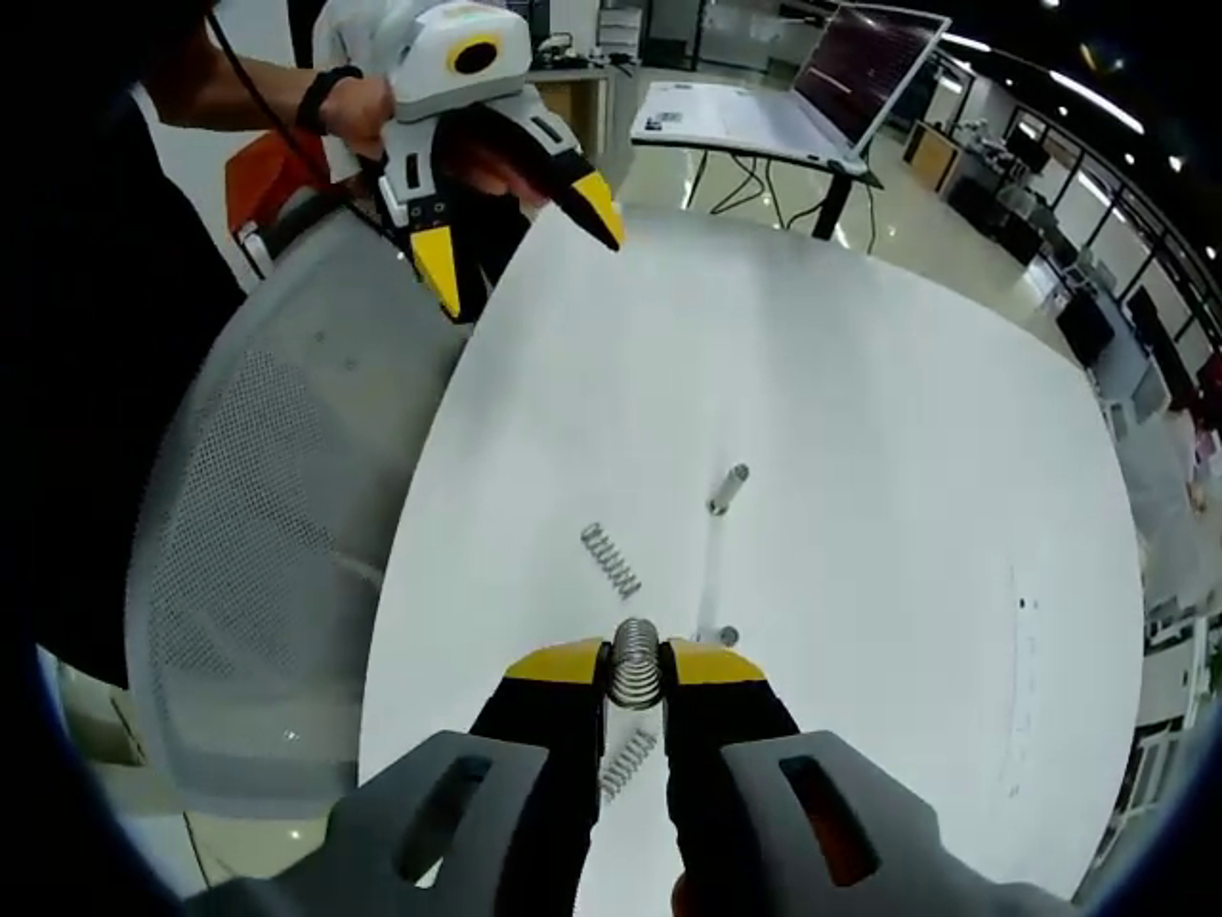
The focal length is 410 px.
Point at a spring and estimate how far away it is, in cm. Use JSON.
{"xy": [600, 545], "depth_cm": 26.6}
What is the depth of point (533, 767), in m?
0.050
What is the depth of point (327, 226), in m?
0.196
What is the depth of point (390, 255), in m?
0.252
